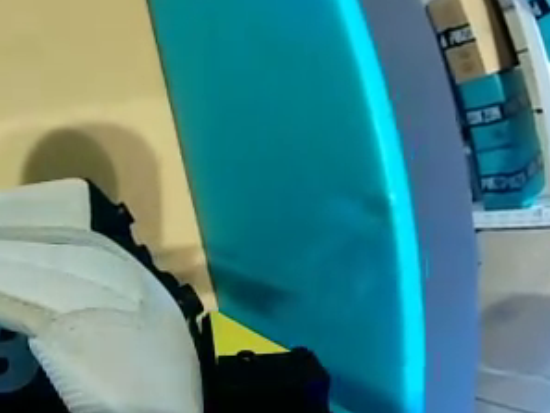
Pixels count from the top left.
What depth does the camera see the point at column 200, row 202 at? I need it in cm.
Maybe 20.8 cm.
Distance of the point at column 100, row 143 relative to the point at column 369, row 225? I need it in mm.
It's about 143 mm.
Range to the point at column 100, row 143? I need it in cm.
I'd estimate 18.5 cm.
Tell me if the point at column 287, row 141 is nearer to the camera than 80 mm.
no
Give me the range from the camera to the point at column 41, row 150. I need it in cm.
It's about 16.8 cm away.
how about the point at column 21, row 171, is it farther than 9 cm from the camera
yes
